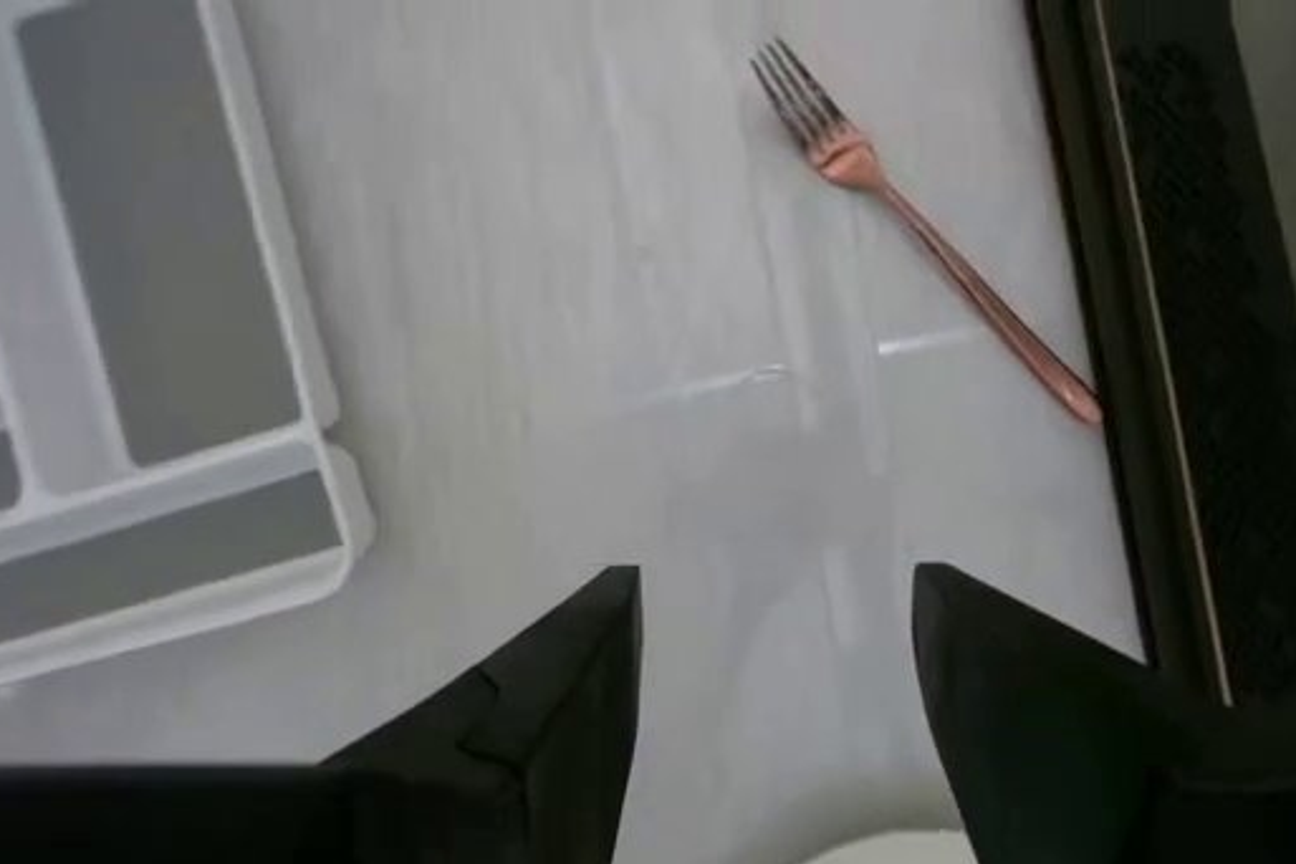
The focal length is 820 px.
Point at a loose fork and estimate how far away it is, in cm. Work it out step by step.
Position in the image: (915, 233)
Edge pixels: (756, 56), (1078, 419)
Size in the image = sqrt((1078 - 756)**2 + (419 - 56)**2) = 485 px
Real size ~ 20.3 cm
Distance = focal length * real size / size in the image = 820 * 20.3 / 485 = 34.3 cm
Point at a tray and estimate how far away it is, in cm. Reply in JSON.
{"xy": [168, 433], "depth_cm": 36.1}
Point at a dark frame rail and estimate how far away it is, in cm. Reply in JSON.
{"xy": [1165, 380], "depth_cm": 32.2}
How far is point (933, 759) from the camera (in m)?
0.34
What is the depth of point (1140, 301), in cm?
32.1
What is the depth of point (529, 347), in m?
0.35
